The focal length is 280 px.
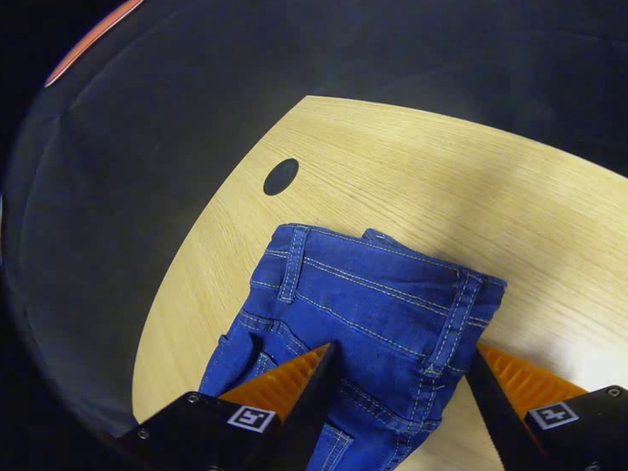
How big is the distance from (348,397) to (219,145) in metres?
0.446

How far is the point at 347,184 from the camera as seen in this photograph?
0.993ft

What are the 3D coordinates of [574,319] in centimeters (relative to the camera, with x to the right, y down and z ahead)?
(16.7, 6.8, 11.0)

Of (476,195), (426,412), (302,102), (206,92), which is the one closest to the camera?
(426,412)

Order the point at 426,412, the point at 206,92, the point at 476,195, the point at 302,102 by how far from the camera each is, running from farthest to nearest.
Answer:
1. the point at 302,102
2. the point at 206,92
3. the point at 476,195
4. the point at 426,412

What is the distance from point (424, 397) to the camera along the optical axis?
12.3cm

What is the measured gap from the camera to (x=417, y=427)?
0.382 feet

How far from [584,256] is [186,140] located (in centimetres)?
50.6

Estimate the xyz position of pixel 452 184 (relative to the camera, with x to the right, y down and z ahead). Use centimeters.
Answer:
(12.5, -5.5, 22.2)

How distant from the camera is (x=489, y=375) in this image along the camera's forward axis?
91mm

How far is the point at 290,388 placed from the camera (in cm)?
11.0

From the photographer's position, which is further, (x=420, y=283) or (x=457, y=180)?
(x=457, y=180)

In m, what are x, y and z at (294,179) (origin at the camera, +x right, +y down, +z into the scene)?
(-0.029, -0.086, 0.366)

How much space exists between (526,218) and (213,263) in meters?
0.410

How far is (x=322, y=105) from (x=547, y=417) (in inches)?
19.68

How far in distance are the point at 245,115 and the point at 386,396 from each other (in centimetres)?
46.5

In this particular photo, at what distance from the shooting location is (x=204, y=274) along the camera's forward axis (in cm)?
41.5

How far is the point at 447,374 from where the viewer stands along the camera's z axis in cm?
12.4

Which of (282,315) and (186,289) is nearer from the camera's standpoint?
(282,315)

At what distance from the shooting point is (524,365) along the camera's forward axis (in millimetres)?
88

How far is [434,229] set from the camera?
21.4cm

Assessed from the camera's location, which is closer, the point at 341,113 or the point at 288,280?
the point at 288,280

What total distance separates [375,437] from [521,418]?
104 millimetres
